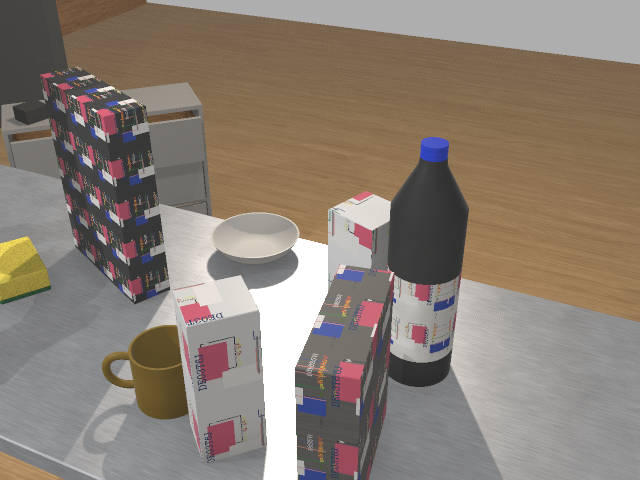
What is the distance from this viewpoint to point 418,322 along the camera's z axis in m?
0.859

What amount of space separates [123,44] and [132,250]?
4.574 meters

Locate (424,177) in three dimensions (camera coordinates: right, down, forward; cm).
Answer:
(11.3, -6.7, 78.9)

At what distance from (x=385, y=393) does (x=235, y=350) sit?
0.198 metres

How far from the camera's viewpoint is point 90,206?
3.487 ft

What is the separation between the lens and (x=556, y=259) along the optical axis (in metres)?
2.812

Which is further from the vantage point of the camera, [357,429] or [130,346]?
[130,346]

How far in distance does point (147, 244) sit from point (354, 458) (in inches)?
19.15

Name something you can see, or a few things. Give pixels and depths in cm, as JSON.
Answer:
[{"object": "box", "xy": [108, 180], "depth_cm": 96.8}, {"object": "bottle", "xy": [426, 267], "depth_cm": 81.8}]

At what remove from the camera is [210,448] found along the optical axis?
798 millimetres

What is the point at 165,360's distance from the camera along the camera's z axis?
91.8 centimetres

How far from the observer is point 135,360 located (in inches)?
34.52

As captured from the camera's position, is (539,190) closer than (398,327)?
No

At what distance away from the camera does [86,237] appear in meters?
1.129

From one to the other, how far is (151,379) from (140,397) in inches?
1.71

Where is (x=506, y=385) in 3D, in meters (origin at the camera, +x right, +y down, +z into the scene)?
(0.233, 0.182, 0.913)

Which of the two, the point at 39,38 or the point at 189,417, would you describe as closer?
the point at 189,417

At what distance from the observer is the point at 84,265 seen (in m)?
1.146
